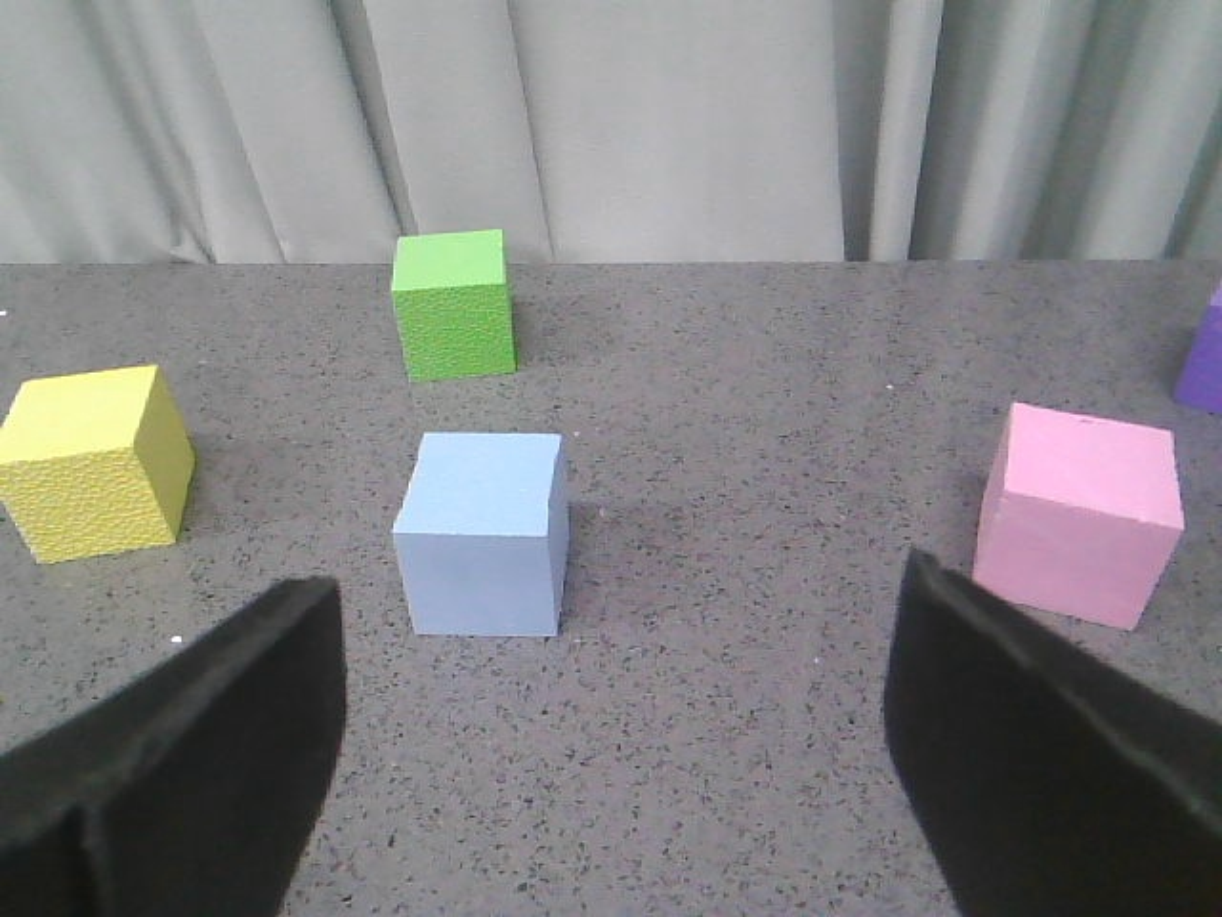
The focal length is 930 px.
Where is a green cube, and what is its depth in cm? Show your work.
Pixel: (447, 281)
Opposite edges: (445, 233), (458, 375)
Span in the image = √((458 - 445)² + (375 - 233)²) = 143 px
True span ≈ 8.3 cm
Distance from the camera = focal length × true span / span in the image = 930 × 8.3 / 143 = 54.0 cm
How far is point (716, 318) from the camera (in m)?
0.58
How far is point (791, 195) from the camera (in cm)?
60.6
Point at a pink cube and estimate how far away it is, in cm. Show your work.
Pixel: (1079, 514)
Opposite edges: (1063, 612), (1102, 419)
Span in the image = √((1102 - 1063)² + (612 - 419)²) = 197 px
True span ≈ 8.1 cm
Distance from the camera = focal length × true span / span in the image = 930 × 8.1 / 197 = 38.2 cm
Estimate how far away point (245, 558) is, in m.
0.43
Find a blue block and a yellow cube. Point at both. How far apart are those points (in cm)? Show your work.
Blue block: at (482, 526), depth ≈ 35.5 cm
Yellow cube: at (96, 447), depth ≈ 40.1 cm
Gap across the image ≈ 17.2 cm
Depth gap = 40.1 - 35.5 = 4.6 cm
Distance = √(gap across the image² + depth gap²) = √(17.2² + 4.6²) = 17.8 cm
